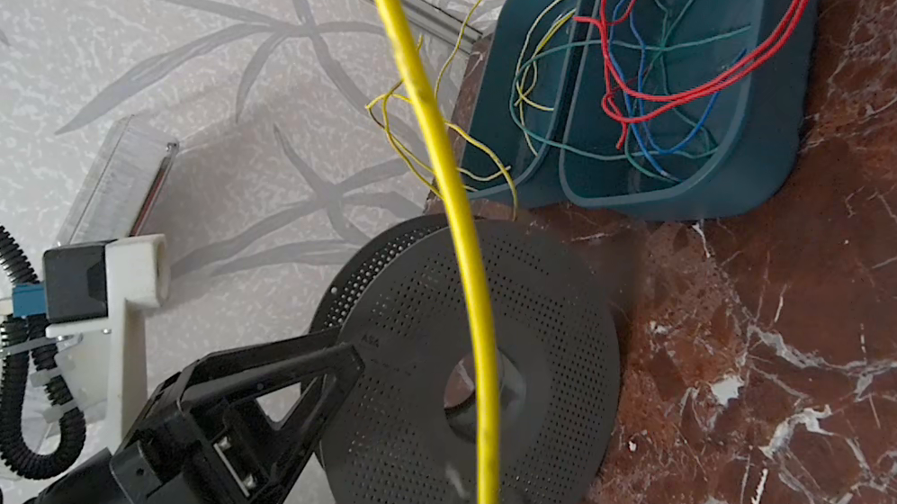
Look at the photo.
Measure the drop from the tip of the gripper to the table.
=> approximately 246 mm
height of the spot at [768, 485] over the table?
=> approximately 0 mm
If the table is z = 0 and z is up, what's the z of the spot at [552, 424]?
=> approximately 48 mm
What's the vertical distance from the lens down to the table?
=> approximately 302 mm
